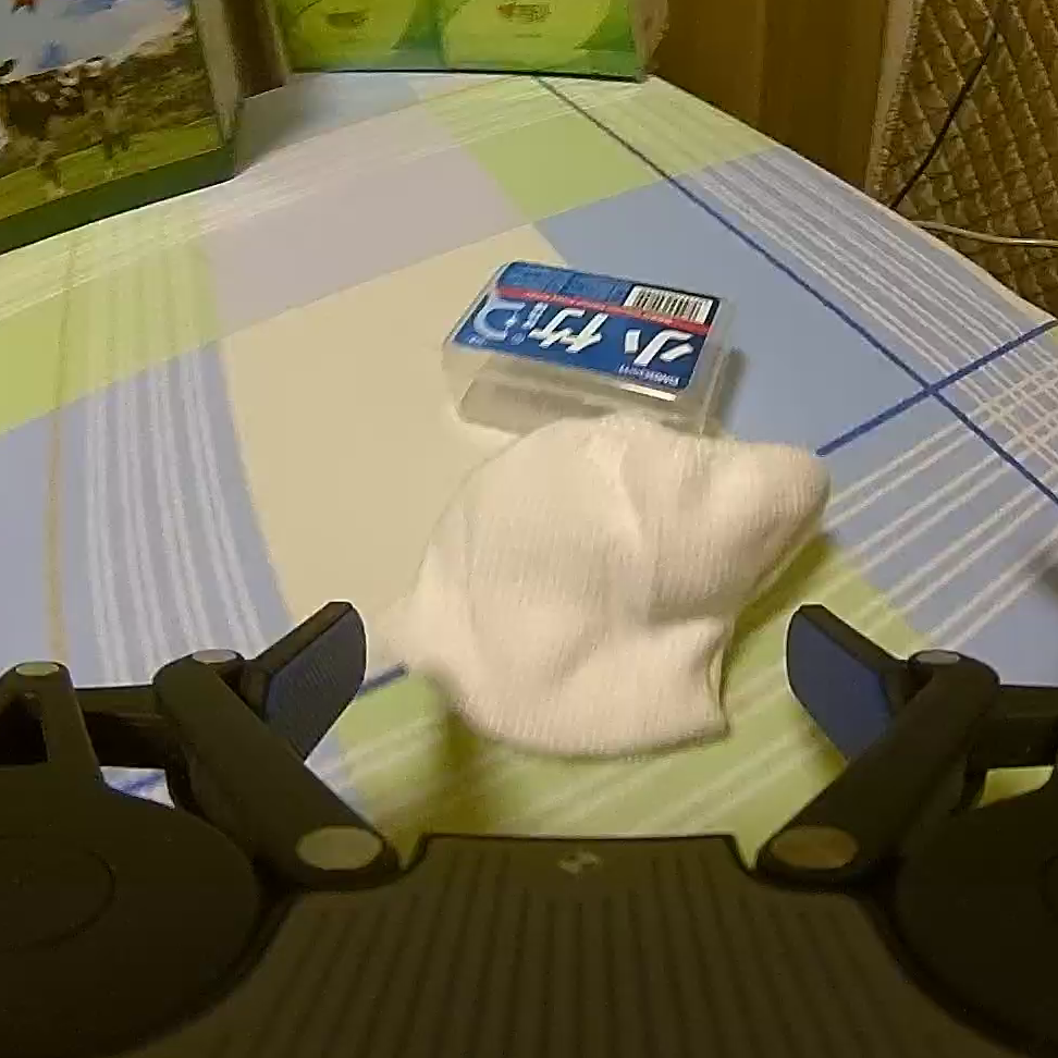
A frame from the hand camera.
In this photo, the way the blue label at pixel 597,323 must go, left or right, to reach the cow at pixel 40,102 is left.
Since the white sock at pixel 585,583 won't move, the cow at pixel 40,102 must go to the right in the image to meet it.
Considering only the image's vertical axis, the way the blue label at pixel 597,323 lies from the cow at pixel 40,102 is down.
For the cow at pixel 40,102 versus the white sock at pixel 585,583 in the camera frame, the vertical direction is up.
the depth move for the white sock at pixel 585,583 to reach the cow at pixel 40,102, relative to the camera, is farther
